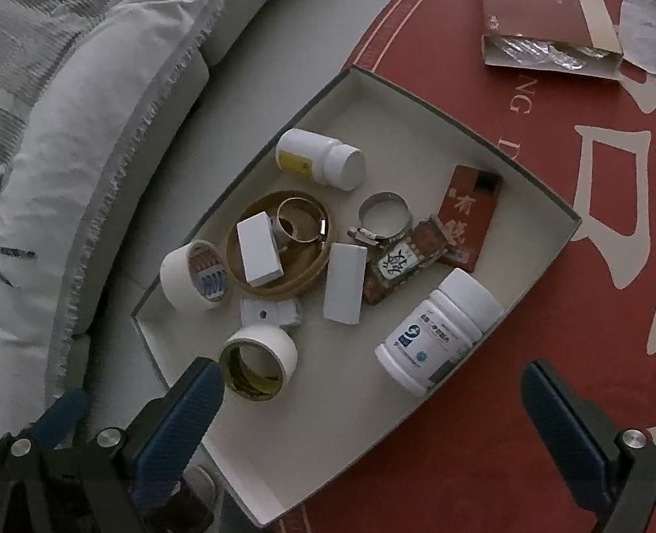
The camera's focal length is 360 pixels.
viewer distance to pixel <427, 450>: 20.7 cm
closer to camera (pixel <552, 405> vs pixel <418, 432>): pixel <552, 405>
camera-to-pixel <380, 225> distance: 24.8 cm
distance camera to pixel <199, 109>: 105.0 cm
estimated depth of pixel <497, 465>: 18.7 cm
